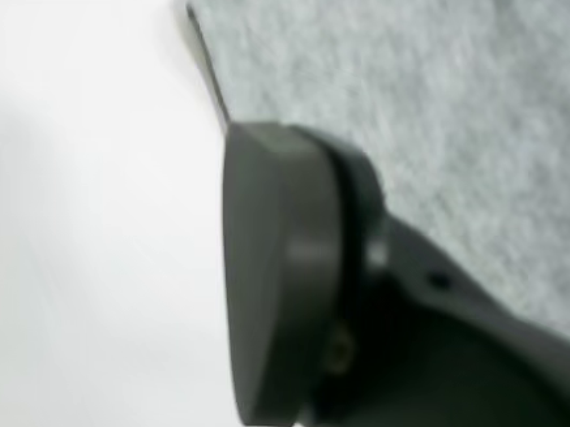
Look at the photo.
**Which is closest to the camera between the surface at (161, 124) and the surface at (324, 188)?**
The surface at (324, 188).

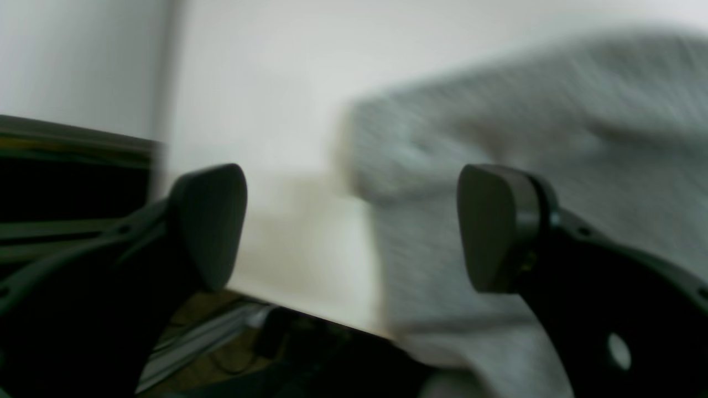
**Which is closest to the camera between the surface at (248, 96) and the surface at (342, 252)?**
The surface at (342, 252).

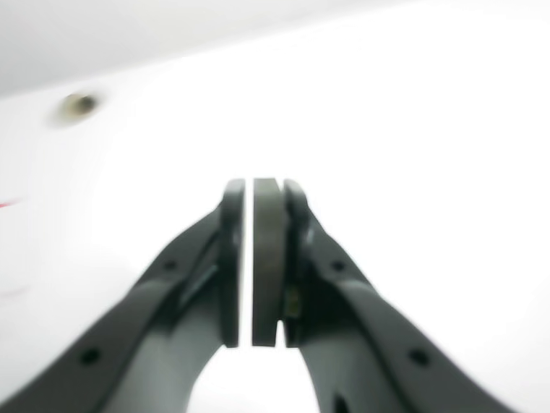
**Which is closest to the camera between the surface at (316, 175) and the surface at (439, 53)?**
The surface at (316, 175).

